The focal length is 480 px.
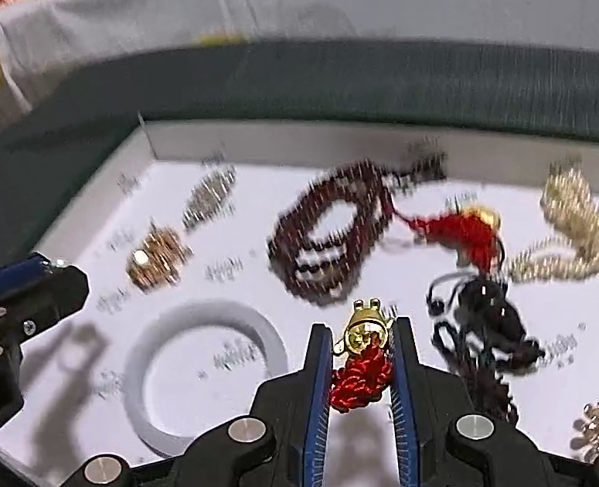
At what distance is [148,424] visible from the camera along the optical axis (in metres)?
0.166

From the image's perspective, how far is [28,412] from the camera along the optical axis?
7.23 inches

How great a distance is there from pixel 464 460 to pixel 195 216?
8.08 inches

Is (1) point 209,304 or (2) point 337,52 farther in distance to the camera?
(2) point 337,52

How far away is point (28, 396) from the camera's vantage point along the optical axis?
19.0 cm

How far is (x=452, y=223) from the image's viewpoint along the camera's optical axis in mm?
200

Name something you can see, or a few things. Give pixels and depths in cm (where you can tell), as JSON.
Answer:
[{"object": "cream bead strand", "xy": [595, 229]}, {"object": "red tassel charm", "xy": [359, 368], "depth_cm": 11.6}]

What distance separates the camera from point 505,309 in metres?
0.160

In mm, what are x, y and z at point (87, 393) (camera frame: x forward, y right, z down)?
(187, -94, 66)

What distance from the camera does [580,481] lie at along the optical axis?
62 mm

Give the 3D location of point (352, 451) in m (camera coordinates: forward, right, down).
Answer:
(0.150, 0.017, 0.071)

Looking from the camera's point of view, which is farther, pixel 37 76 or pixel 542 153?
pixel 37 76

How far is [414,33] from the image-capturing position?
401 mm

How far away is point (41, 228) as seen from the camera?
22.6 cm

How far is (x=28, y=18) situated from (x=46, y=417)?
71.0 centimetres

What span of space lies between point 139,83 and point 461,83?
12.24 inches

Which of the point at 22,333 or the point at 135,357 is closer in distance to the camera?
the point at 22,333

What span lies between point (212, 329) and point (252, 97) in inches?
8.83
